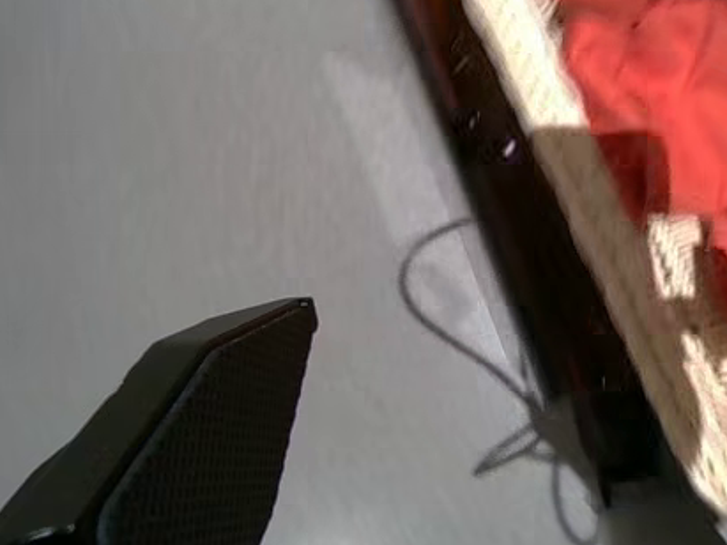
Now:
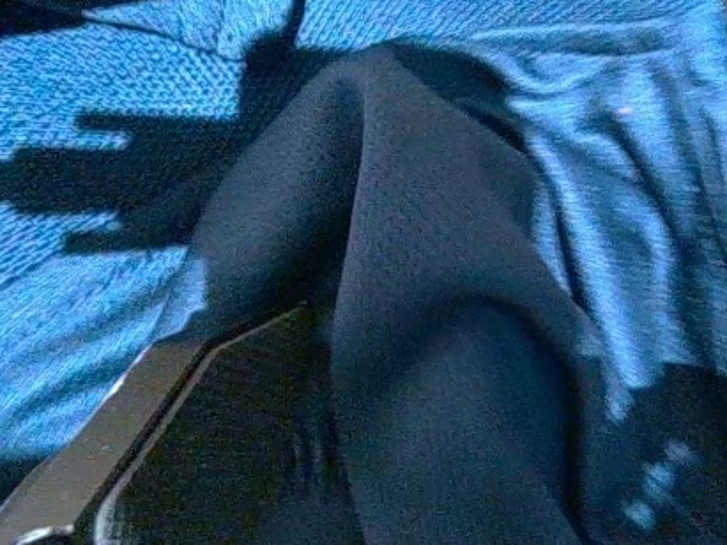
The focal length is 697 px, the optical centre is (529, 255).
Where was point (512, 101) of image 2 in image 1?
out of view
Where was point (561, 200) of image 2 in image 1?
out of view
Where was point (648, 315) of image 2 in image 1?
out of view
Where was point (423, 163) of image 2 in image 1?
out of view
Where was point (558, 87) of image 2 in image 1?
out of view
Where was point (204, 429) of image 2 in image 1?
on the gripper
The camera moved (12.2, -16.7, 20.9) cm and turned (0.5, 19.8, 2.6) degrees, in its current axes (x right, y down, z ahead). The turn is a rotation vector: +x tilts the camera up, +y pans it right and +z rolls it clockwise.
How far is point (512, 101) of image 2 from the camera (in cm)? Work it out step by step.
Same point in image 1: out of view, so can't triangulate
Depth ≈ 12.1 cm
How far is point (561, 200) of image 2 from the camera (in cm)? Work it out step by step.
Same point in image 1: out of view, so can't triangulate
Depth ≈ 11.8 cm
